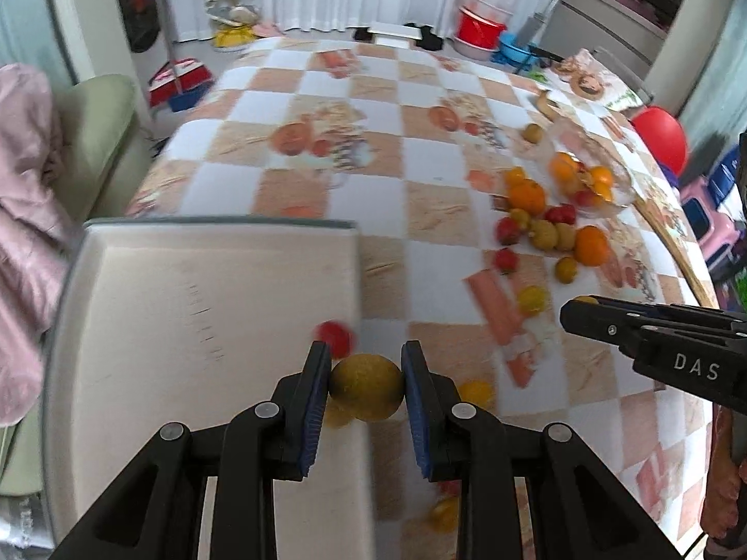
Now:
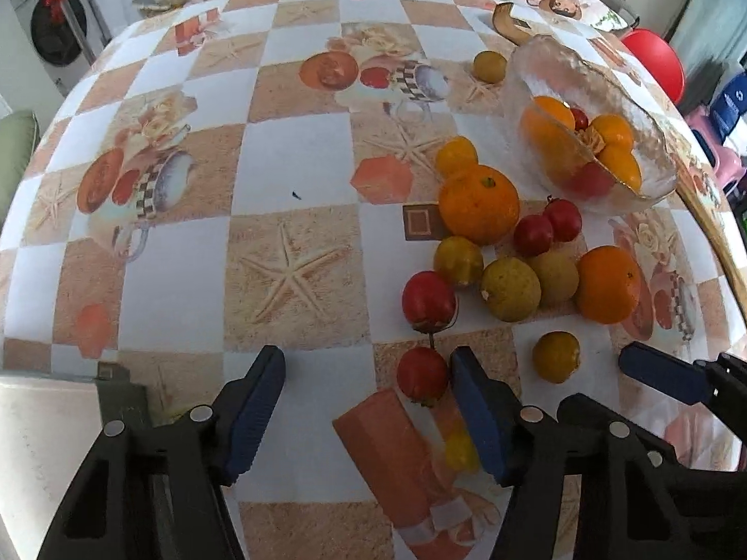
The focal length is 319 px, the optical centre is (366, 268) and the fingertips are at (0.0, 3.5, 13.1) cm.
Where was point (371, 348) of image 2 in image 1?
[479, 250]
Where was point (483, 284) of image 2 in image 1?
[531, 229]
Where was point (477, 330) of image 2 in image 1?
[528, 253]
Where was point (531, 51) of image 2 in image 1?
[558, 125]
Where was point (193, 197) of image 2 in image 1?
[377, 165]
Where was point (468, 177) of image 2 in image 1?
[522, 182]
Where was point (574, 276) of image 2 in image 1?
[573, 236]
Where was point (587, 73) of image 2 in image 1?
[589, 142]
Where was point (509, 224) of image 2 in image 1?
[542, 207]
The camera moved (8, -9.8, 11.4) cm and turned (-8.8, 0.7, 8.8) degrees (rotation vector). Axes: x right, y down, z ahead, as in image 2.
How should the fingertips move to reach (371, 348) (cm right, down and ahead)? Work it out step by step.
Match in image 1: (479, 250)
Lens distortion: small
With the camera's turn undone = (479, 250) rotated by (8.8, -0.7, -8.8) degrees = (469, 183)
Shift in y = 183 − 348 = -165 px
Pixels from centre = 183 − 268 = -85 px
Depth = (focal length × move down − pixels from centre × move ahead) ÷ shift = (319 × (-9.8) − (-85) × 11.4) ÷ (-165) = (-3126.2 − (-969)) ÷ (-165) = -2157.2 ÷ (-165) = 13.1 cm
Right of the camera = (x − centre x) × depth ÷ focal length = (371 − 366) × 13.1 ÷ 319 = 0.2 cm
Down from the camera = (y − centre y) × depth ÷ focal length = (348 − 268) × 13.1 ÷ 319 = 3.3 cm
Offset = (right, down, depth) − fingertips = (0.2, 3.3, 13.1) − (0.0, 3.5, 13.1) = (0.2, -0.2, 0.0) cm
If I closed now, would that point be between the fingertips? yes
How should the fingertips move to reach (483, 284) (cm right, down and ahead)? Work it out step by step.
Match in image 1: (531, 229)
Lens distortion: too large to triangulate
Depth ≈ 12.2 cm
Right of the camera ≈ 4.7 cm
Down from the camera ≈ 0.6 cm
Offset = (right, down, depth) − fingertips = (4.7, 0.6, 12.2) − (0.0, 3.5, 13.1) = (4.7, -2.9, -0.9) cm
If I closed now, would that point be between the fingertips? no
